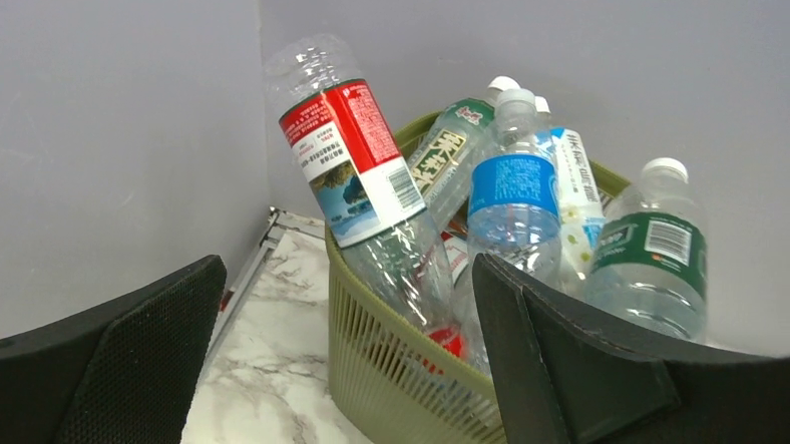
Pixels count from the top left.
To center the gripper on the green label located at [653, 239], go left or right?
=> right
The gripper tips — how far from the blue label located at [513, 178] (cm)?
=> approx. 18.0 cm
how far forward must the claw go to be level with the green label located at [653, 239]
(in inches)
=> approx. 2.6 in
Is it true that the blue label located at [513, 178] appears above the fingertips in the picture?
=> yes
